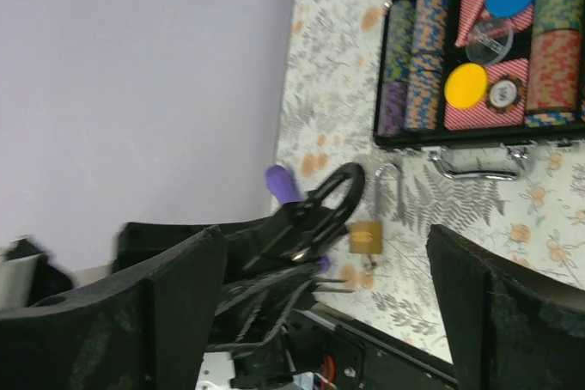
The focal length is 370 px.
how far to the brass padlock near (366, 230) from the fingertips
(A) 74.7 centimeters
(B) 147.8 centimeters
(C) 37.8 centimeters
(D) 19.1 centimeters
(C)
